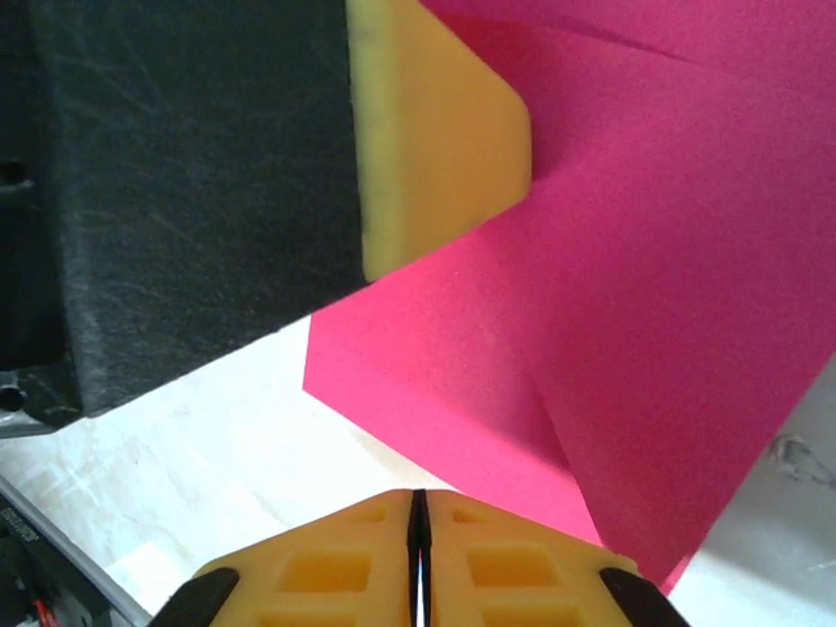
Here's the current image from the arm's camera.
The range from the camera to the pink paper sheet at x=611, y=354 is 9.0 cm.
